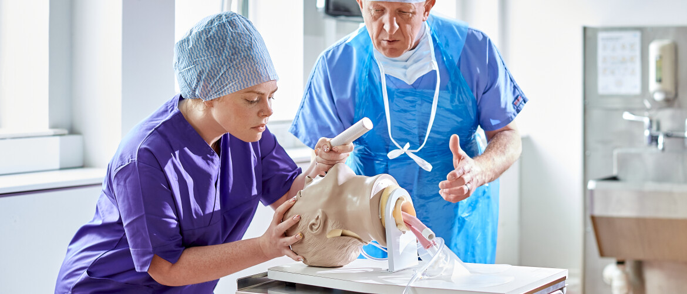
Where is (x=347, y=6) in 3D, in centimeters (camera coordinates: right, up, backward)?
(1, 54, -245)

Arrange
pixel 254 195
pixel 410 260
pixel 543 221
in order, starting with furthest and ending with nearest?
pixel 543 221 > pixel 254 195 > pixel 410 260

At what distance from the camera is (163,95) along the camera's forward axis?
2.00 m

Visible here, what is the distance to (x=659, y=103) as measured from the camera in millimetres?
3391

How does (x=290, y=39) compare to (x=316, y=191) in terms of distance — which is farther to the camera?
(x=290, y=39)

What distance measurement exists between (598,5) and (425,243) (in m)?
2.84

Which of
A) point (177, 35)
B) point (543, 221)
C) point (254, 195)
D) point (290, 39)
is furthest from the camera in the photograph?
point (543, 221)

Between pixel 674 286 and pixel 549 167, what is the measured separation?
982 mm

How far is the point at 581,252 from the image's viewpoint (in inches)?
141

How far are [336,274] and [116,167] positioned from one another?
48 centimetres

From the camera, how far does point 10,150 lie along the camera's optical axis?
1835 millimetres

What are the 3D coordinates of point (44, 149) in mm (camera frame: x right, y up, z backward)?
(-904, -8, -1923)

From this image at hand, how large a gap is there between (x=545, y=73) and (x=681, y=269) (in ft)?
4.34

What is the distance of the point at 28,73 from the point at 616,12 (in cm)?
300

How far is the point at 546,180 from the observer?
3.84 m

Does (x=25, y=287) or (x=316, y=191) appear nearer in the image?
(x=316, y=191)

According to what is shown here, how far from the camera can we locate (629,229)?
3131 mm

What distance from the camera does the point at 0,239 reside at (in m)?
1.55

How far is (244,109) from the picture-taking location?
1.32m

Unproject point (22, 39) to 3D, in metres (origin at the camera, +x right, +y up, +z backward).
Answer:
(-1.00, 0.33, -1.98)

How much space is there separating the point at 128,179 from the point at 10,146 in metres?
0.81

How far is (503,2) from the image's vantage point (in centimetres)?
393

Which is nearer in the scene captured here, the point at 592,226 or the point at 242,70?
the point at 242,70
